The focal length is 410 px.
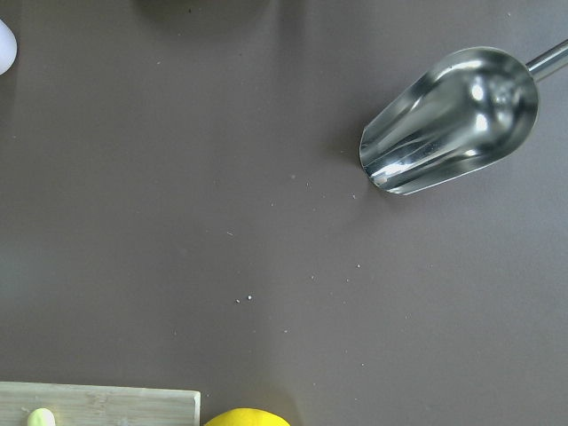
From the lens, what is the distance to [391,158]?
361 millimetres

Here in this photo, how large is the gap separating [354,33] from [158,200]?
0.790 ft

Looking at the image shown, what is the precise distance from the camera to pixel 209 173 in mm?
381

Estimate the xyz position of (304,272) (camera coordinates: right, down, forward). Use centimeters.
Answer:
(1.8, 5.5, 37.3)

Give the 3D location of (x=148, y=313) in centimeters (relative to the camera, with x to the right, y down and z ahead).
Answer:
(-12.4, 9.3, 37.4)

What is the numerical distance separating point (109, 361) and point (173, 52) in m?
0.292

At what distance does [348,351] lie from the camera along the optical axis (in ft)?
1.209

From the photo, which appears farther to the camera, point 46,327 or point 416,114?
point 46,327

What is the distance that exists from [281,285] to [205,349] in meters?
0.090

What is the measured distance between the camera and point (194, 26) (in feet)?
1.278

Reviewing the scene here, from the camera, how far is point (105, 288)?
376 millimetres

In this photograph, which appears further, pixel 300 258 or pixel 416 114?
pixel 300 258

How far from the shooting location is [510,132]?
33.0cm

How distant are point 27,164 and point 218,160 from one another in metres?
0.181

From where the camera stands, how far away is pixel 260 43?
1.270ft

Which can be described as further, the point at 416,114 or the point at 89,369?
the point at 89,369

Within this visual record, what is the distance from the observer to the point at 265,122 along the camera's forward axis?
382 millimetres

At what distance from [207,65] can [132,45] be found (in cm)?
7.4

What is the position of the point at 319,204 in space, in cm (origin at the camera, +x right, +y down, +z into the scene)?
(3.1, -0.7, 37.7)

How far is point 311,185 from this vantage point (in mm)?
378

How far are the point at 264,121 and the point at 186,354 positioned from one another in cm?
22.5
